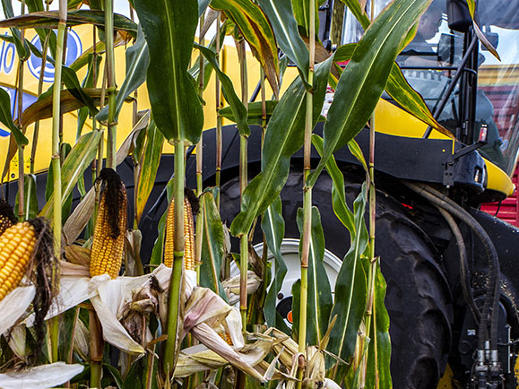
Between the black tractor tire at (403, 285) and the black rubber hose at (484, 241), how far is it? About 1.7 ft
Let me know the depth of the black tractor tire at (403, 285). About 16.0 ft
the depth at the black rubber hose at (484, 241)? About 16.0 ft
